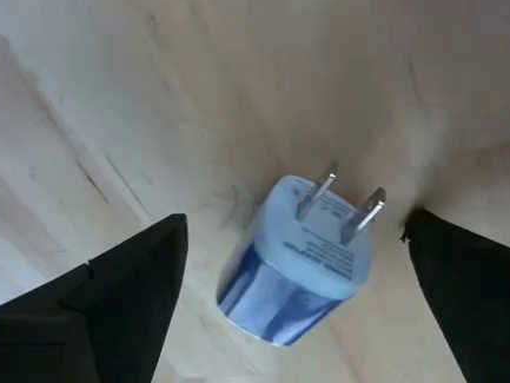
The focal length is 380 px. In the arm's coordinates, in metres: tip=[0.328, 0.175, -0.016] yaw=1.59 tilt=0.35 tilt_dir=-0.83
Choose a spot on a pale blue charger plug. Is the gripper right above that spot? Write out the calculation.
Pale blue charger plug: at (303, 258)
Going straight down, the gripper lands at: (309, 236)
Error right in the image ≈ 0.002 m
Error up in the image ≈ 0.018 m (as if seen from straight overhead; perspective puts the point's pixel below the landing spot)
Image right, in the arm's axes = (cos(yaw), sin(yaw)) = (cos(1.59), sin(1.59)) = (-0.019, 1.000)
Image up, in the arm's axes = (-sin(yaw), cos(yaw)) = (-1.000, -0.019)
Move = error right × image right + error up × image up = 0.002 × (-0.019, 1.000) + 0.018 × (-1.000, -0.019) = (-0.018, 0.002) m
Target = tip + move = (0.328, 0.175) + (-0.018, 0.002) = (0.310, 0.177) m
Length of the move = √((-0.018)² + 0.002²) = 0.018 m
Lined up (within 0.02 m)? 0.018 < 0.02, so yes
